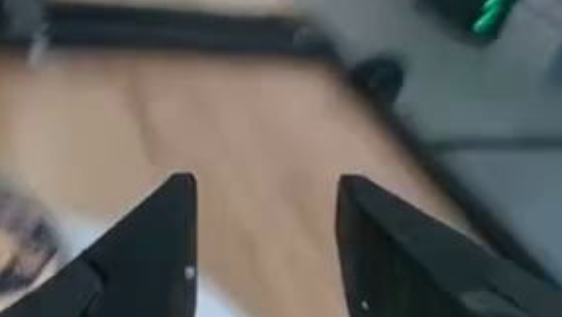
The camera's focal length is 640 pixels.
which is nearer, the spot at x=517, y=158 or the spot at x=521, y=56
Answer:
spot at x=517, y=158
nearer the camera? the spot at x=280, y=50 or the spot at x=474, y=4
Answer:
spot at x=280, y=50
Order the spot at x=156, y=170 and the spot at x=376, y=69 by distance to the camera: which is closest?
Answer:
spot at x=156, y=170
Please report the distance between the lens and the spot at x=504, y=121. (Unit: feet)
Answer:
8.7
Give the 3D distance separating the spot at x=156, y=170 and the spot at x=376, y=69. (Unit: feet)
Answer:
0.9
